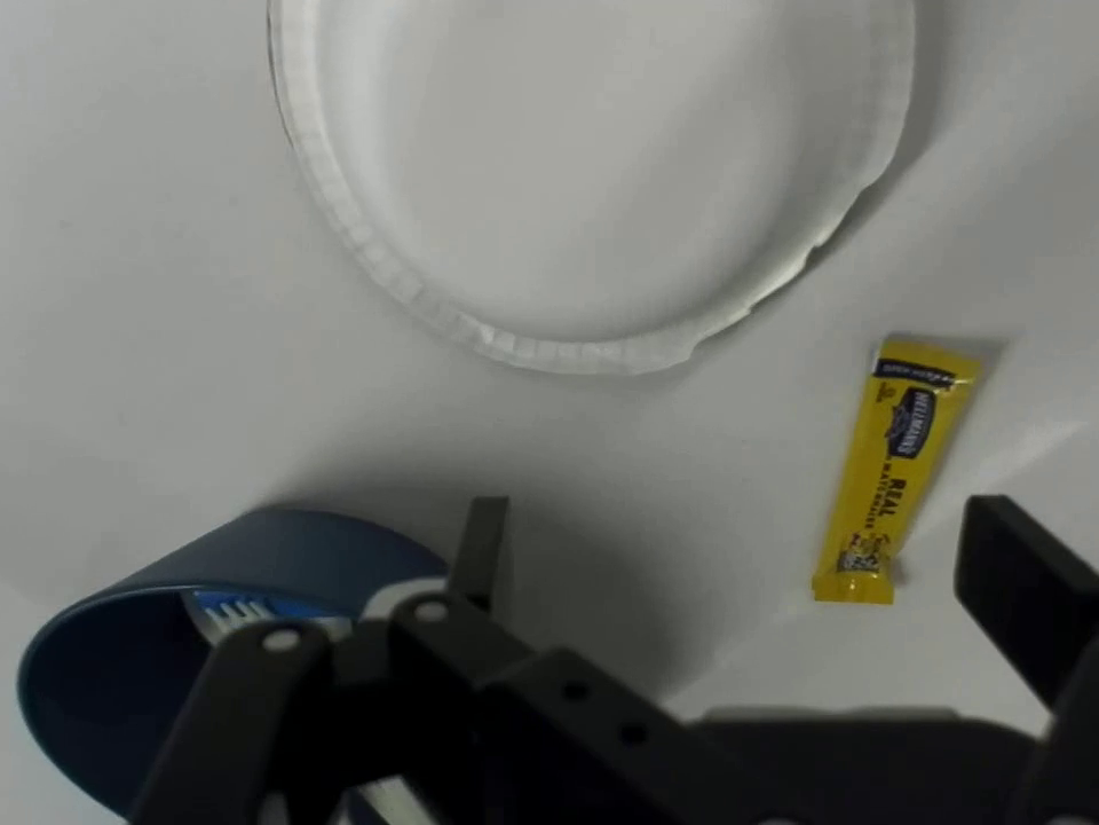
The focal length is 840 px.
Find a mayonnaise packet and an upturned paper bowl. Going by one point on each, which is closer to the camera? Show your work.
Mayonnaise packet: at (892, 482), depth ~ 27.5 cm
Upturned paper bowl: at (588, 185), depth ~ 18.3 cm
Depths: 18.3 < 27.5
Closer to the camera: upturned paper bowl
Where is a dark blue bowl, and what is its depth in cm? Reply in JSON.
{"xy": [319, 551], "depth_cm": 27.3}
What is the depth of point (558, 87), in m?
0.174
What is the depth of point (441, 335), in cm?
26.2
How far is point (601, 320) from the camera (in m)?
0.201
